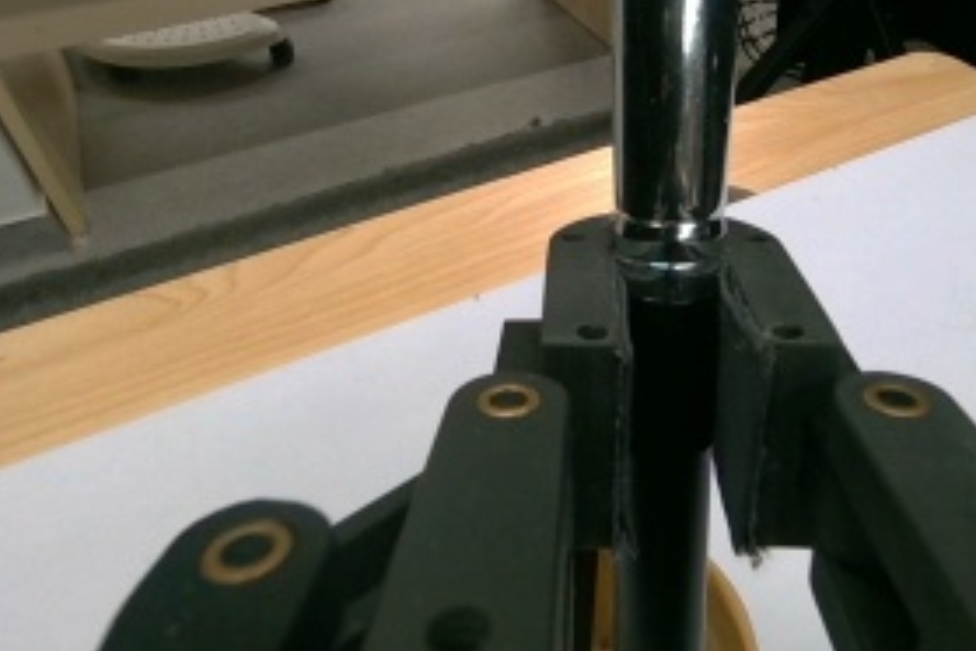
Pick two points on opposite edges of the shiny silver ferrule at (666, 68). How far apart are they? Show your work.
Actual size ~ 1.4 cm
Opposite edges: (617, 68), (732, 68)
Size in pixels = 732 - 617 = 115 px
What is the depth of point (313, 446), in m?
0.265
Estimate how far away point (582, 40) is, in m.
1.833
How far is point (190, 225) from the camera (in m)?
1.312
